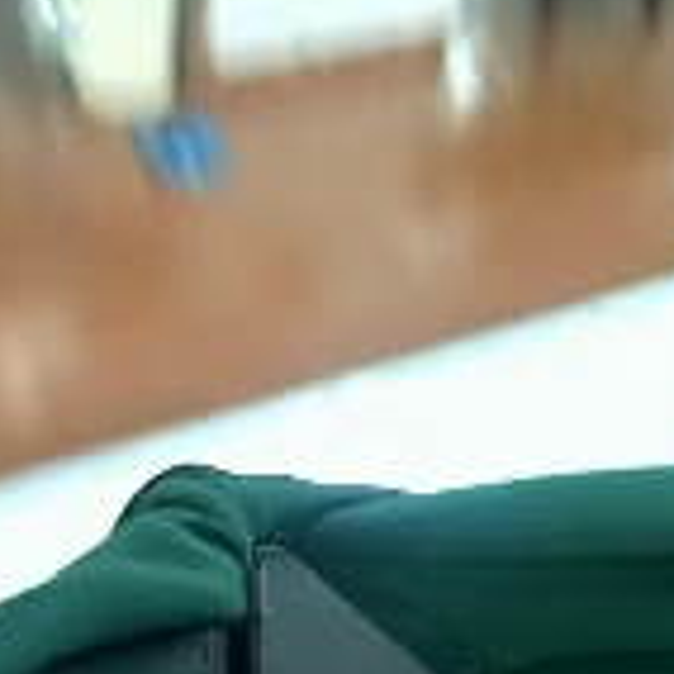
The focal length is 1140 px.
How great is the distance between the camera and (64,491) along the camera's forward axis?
862 mm

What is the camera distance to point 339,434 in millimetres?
950

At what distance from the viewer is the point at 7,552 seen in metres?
0.808

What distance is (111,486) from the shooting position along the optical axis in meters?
0.873

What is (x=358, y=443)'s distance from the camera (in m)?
0.943

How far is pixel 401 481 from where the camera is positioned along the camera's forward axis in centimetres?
91.3

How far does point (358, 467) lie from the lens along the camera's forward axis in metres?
0.920

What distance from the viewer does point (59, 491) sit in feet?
2.825
